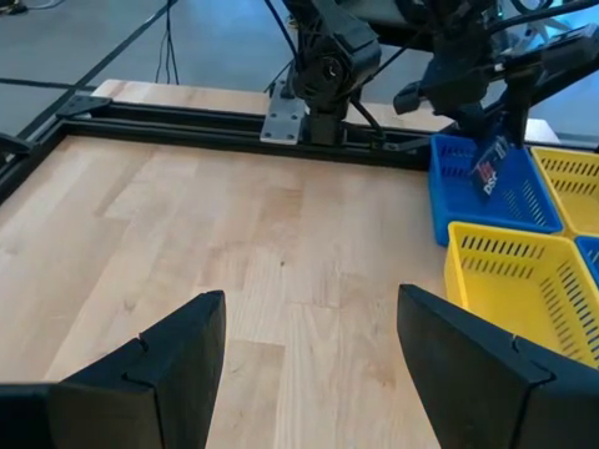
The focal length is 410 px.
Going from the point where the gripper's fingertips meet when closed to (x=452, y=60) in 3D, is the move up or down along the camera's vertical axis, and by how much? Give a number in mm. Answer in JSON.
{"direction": "up", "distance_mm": 177}

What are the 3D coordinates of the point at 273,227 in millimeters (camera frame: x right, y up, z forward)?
(-29, -4, 453)

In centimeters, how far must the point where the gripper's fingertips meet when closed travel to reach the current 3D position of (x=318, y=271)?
30.3

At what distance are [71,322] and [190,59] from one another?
9.318ft

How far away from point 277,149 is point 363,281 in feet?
0.762

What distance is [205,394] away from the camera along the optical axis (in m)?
0.084

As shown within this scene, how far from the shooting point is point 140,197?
0.473 metres

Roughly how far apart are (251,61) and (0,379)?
9.329 ft

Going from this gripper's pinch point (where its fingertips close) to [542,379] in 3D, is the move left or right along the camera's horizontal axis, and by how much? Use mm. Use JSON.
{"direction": "right", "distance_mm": 33}

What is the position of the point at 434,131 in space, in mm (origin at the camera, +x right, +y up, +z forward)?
(204, 141, 627)

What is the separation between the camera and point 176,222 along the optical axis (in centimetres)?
44.7

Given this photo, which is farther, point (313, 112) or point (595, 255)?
point (313, 112)

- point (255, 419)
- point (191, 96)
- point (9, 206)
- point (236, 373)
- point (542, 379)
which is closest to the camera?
point (542, 379)

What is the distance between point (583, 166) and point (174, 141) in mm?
520

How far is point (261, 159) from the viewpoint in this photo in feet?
1.793

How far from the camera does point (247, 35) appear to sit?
3.212 meters

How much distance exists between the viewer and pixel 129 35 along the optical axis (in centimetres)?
316.3

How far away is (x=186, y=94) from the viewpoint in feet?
2.162

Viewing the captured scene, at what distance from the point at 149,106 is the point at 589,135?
260.0 centimetres

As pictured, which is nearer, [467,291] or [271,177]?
[467,291]

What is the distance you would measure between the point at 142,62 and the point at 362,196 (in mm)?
2803

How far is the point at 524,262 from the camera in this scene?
40.4 cm

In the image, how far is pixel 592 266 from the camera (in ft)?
1.189

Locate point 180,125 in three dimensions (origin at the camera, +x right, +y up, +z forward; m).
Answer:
(-0.175, 0.145, 0.582)

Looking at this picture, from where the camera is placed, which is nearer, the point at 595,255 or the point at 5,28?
the point at 595,255

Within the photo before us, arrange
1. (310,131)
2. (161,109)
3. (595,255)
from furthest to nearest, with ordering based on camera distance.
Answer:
(161,109) > (310,131) > (595,255)

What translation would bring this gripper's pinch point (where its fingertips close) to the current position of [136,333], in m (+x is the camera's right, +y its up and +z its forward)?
(-0.145, -0.075, 0.233)
